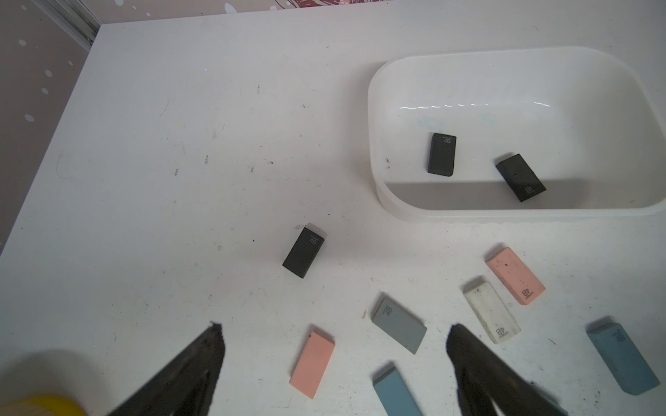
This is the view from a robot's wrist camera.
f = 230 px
Which way should the salmon eraser located at (x=519, y=279) be pushed to move it toward the nearest side edge of the photo, right or left?
Right
If a printed copy of the photo were rotated by 180 degrees twice, where would the blue eraser located at (x=604, y=337) be, right or left?
Right
